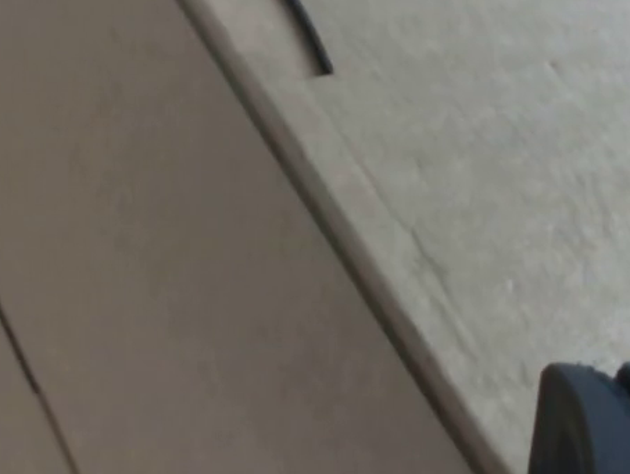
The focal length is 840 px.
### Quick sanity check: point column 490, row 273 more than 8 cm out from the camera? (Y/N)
Y

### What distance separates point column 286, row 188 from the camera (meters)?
roughly 0.144 m

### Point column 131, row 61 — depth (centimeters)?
roughly 16.6 cm

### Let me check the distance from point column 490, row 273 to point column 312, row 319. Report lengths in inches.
roughly 1.3 in

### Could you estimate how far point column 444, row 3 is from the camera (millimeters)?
roughly 194 mm

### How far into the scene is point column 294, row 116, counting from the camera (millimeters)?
roughly 148 mm

